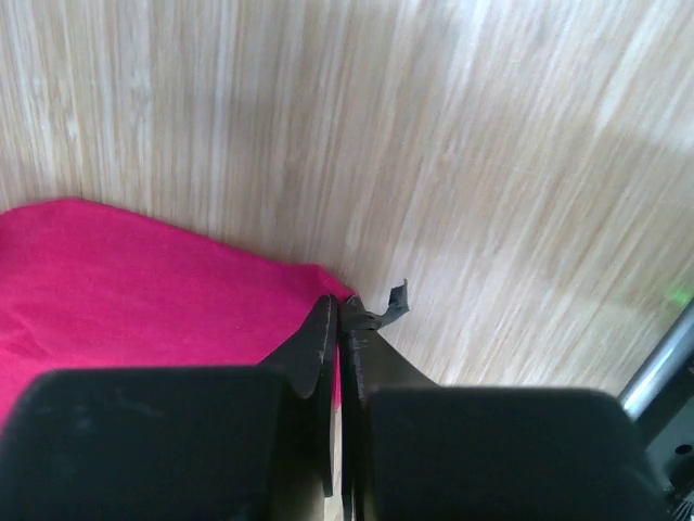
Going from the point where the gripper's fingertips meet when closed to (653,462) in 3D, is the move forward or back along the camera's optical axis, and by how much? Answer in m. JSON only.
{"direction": "forward", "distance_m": 0.026}

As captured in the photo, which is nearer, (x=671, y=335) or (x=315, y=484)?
(x=315, y=484)

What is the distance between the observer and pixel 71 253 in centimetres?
14.0

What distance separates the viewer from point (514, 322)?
155mm

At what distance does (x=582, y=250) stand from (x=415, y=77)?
0.079 metres

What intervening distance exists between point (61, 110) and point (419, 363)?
0.146 metres

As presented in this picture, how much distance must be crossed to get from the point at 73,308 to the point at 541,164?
16.3 centimetres

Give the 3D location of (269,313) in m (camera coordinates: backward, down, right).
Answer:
(-0.152, 0.019, -0.028)

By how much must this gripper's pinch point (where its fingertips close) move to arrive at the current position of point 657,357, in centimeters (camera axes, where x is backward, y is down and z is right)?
(-1.1, 1.9, 12.1)

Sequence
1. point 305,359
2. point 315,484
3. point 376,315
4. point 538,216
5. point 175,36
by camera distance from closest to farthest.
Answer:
point 315,484 < point 305,359 < point 175,36 < point 538,216 < point 376,315

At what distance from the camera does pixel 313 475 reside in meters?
0.062

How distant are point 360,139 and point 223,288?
6.9 cm

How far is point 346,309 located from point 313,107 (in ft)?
0.201

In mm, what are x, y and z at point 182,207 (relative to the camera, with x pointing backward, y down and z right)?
(-137, -17, -54)

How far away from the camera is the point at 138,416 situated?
1.27 inches

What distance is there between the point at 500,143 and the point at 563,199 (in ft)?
0.092

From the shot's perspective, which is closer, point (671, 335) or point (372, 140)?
point (372, 140)

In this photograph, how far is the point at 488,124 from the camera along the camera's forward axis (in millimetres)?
121

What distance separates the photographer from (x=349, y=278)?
0.148 m

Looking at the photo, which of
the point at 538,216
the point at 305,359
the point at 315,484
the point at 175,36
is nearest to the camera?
the point at 315,484

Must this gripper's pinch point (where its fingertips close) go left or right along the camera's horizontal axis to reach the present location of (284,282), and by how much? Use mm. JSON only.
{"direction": "left", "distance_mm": 19}

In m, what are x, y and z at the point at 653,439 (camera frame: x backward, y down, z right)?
(-0.170, 0.072, 0.123)

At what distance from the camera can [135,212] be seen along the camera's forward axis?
0.453 ft

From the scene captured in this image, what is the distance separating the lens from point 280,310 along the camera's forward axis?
15.1cm

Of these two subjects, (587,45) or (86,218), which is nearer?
(587,45)

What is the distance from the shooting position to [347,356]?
0.315ft

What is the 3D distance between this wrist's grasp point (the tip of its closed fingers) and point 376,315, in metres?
0.014
